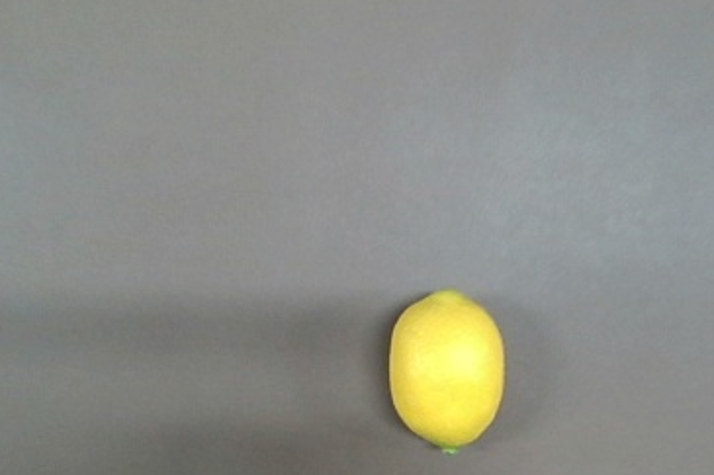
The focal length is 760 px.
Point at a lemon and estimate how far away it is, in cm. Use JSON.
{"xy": [446, 356], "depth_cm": 37.3}
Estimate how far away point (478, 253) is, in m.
0.423
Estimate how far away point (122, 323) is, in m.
0.425
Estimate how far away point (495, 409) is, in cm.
39.4
